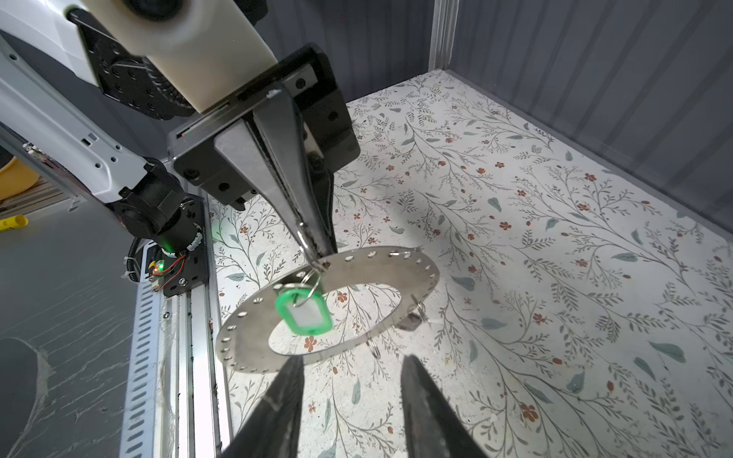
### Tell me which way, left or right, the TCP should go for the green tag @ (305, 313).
My answer: left.

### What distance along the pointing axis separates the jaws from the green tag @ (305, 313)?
26 millimeters from the fingertips.

